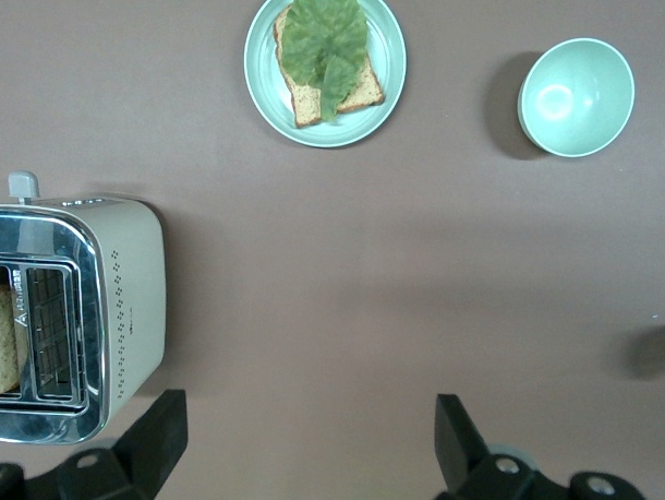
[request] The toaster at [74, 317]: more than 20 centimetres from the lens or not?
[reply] yes
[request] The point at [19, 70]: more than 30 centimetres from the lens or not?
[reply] yes
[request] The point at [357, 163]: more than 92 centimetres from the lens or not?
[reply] no
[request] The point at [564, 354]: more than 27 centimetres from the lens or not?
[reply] yes
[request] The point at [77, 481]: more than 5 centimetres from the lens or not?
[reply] yes
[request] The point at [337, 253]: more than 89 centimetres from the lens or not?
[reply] no
